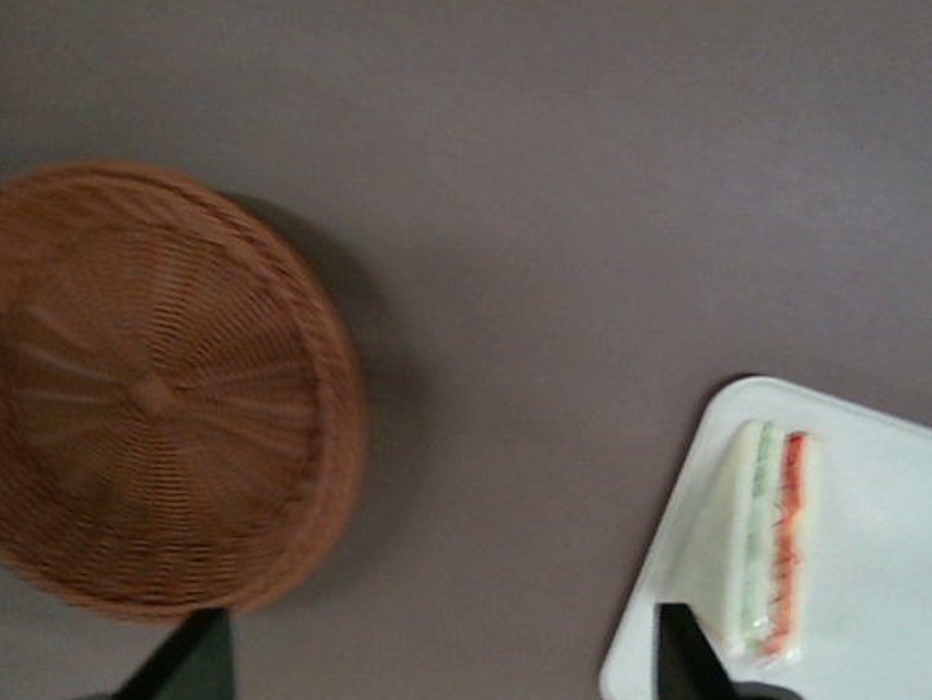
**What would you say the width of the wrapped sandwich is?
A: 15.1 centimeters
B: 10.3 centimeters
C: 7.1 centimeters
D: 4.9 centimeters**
C: 7.1 centimeters

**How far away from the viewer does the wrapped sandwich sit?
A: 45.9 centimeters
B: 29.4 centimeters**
A: 45.9 centimeters

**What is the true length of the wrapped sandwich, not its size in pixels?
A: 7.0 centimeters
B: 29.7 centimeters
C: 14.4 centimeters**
C: 14.4 centimeters

